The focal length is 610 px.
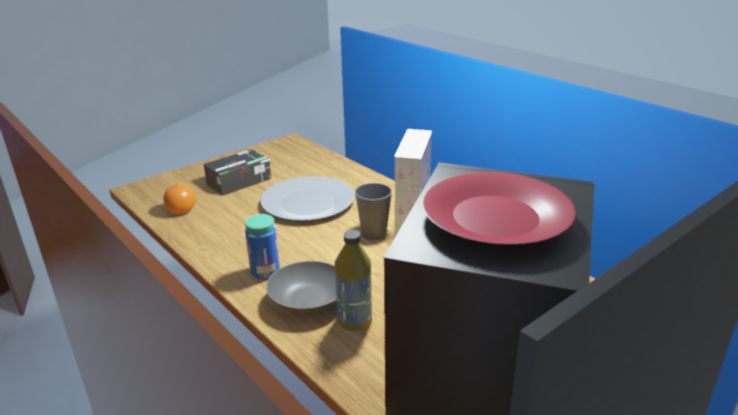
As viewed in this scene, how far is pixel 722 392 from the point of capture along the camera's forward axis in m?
1.38

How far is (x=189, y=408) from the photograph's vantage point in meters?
0.90

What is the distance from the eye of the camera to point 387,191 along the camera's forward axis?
1430 millimetres

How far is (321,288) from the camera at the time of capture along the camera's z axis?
126.5cm

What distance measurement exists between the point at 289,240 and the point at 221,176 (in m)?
0.31

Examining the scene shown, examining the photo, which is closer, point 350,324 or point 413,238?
point 413,238

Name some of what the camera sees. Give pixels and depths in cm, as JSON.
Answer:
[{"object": "cup", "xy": [373, 209], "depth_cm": 138.4}, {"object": "plate", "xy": [498, 207], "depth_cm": 90.9}, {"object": "box", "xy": [237, 171], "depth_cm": 165.1}, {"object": "bottle", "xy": [353, 284], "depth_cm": 110.1}]

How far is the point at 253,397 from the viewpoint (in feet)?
2.16

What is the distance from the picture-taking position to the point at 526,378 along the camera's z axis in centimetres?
60.8

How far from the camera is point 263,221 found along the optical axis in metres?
1.26

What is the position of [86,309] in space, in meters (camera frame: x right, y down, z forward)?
(-0.619, 0.223, 1.348)

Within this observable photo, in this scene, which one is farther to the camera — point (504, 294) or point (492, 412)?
point (492, 412)

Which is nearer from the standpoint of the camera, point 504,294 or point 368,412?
point 504,294

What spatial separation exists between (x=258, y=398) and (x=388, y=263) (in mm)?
250

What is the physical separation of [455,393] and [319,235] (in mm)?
665

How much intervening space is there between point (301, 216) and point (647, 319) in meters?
0.92

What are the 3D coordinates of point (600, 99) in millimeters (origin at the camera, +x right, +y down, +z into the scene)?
(521, -243, 1380)

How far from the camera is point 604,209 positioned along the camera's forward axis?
146.7cm
